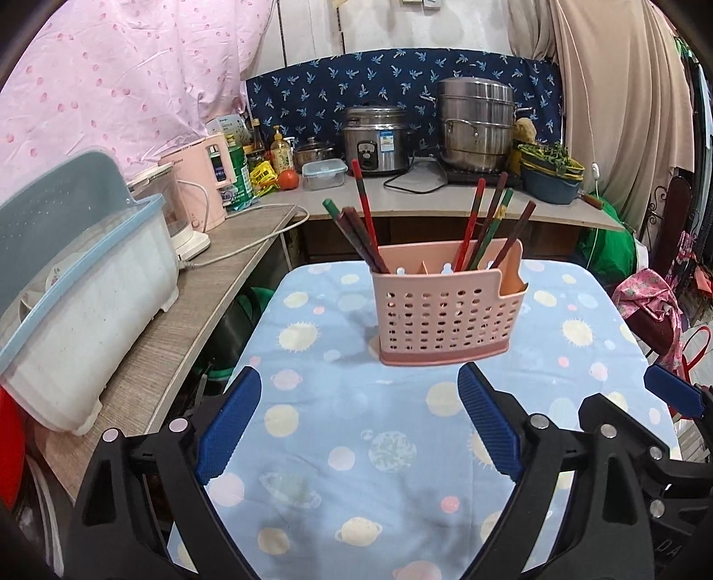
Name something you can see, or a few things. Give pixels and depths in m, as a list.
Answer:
- pink perforated plastic utensil holder [448, 307]: 0.288 m

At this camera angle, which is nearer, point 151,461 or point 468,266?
point 151,461

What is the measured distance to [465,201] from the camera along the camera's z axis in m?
0.703

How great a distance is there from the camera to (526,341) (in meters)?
0.347

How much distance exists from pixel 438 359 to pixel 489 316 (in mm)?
89

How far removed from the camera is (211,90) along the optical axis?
746 mm

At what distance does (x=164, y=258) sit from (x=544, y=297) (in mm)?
648

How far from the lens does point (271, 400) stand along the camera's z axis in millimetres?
327

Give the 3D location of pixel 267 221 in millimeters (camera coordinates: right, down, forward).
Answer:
(-223, -169, 640)

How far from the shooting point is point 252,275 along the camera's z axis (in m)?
0.795

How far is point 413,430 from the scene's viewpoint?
27.8cm

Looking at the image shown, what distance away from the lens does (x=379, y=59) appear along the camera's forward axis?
841 mm

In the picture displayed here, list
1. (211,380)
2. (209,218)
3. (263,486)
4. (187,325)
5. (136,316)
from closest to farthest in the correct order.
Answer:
(263,486), (136,316), (187,325), (211,380), (209,218)

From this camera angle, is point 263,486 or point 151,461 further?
point 263,486

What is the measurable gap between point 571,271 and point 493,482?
1.568 ft

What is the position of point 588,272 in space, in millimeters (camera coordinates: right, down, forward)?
(517, -38, 454)

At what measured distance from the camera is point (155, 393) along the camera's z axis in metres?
0.261

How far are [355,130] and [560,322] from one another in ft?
2.750
